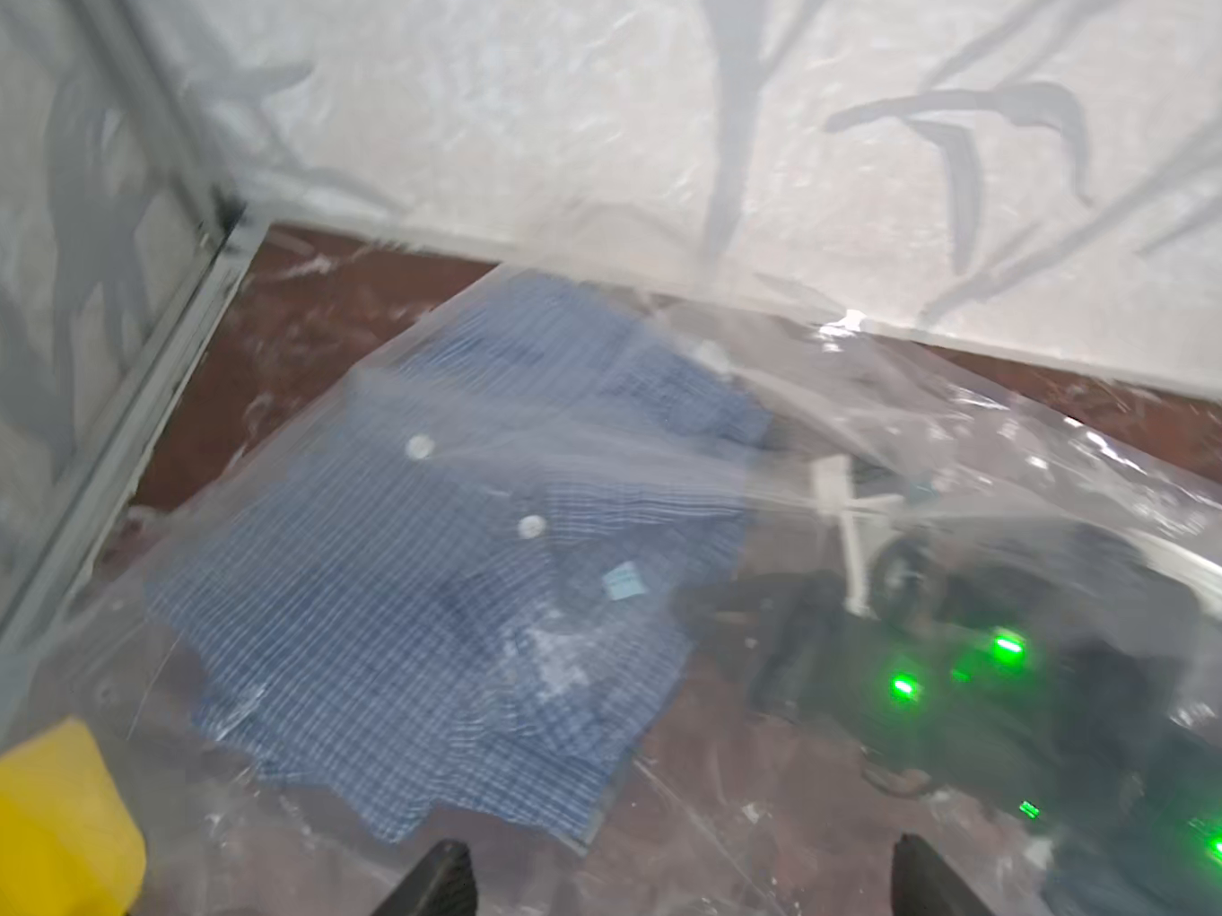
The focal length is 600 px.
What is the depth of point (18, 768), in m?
0.268
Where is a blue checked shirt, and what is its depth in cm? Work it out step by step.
Location: (427, 623)
Opposite edges: (319, 784), (619, 309)
Size in pixels = √((619 − 319)² + (784 − 309)²) = 562 px
Real size ≈ 34.6 cm
Distance from the camera = focal length × real size / size in pixels = 600 × 34.6 / 562 = 36.9 cm
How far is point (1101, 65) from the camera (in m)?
0.382
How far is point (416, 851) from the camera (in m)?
0.294
